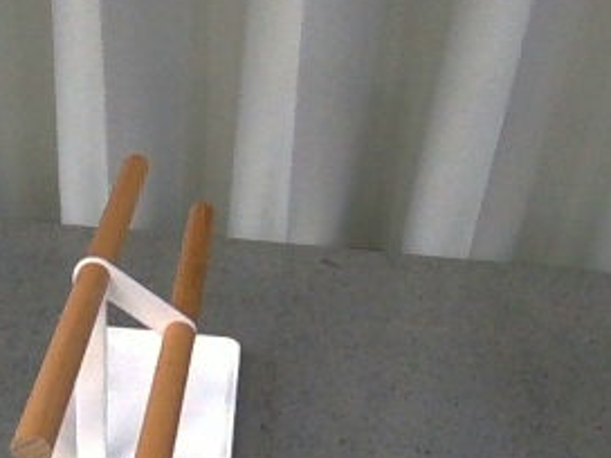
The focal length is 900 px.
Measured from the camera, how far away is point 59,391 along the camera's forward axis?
310 millimetres

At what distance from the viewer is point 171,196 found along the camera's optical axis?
718mm

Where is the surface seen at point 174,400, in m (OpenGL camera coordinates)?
(-0.054, -0.071, -0.364)

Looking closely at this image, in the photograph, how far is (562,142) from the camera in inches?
27.79

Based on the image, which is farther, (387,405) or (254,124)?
(254,124)

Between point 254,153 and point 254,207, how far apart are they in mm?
49

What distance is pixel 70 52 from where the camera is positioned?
0.637 m

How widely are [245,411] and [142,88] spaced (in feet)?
0.855

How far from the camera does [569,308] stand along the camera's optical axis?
68.8cm

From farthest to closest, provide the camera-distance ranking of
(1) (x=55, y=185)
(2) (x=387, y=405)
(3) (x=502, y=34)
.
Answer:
1. (1) (x=55, y=185)
2. (3) (x=502, y=34)
3. (2) (x=387, y=405)

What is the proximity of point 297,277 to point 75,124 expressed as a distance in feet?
0.669

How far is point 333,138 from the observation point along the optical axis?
0.680 metres

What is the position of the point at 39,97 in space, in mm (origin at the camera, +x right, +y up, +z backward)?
(-207, 102, -685)

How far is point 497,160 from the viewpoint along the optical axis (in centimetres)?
68.7

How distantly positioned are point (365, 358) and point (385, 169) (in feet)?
0.589

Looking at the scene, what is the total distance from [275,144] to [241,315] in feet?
0.438

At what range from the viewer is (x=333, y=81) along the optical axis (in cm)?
65.2

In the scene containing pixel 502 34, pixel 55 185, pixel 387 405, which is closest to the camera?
pixel 387 405

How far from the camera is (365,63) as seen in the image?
65.5cm

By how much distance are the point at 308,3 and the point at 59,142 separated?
0.221 m

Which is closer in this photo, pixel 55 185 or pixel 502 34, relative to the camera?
pixel 502 34

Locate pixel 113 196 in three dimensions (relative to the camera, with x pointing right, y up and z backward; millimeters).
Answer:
(-97, 16, -448)
